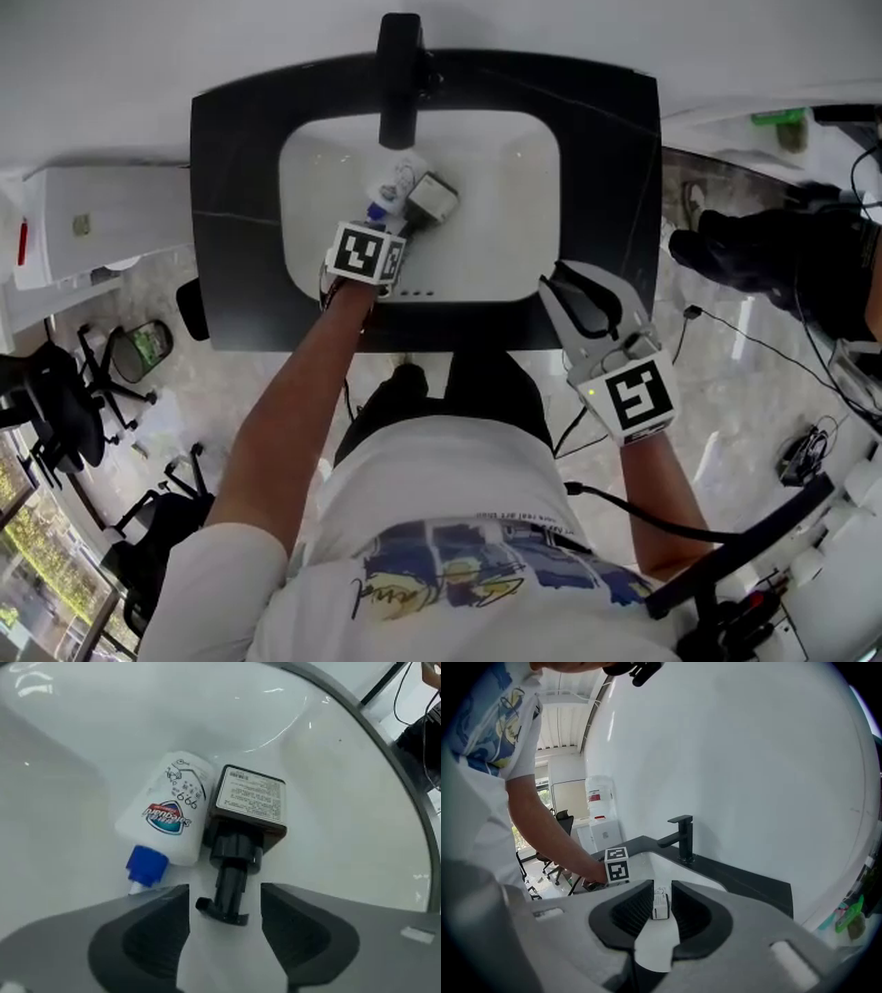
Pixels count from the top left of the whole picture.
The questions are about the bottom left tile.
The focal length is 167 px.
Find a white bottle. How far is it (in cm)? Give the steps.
Location: (169, 814)
Opposite edges: (122, 815), (202, 830)
Size in pixels = √((202 − 122)² + (830 − 815)²) = 81 px
Physical size ≈ 6.9 cm
Depth = focal length × physical size / size in pixels = 167 × 6.9 / 81 = 14.2 cm
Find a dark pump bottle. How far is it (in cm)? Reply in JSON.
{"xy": [246, 807], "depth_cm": 14.6}
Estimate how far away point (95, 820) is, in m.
0.14
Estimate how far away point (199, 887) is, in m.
0.16
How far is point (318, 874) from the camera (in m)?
0.20
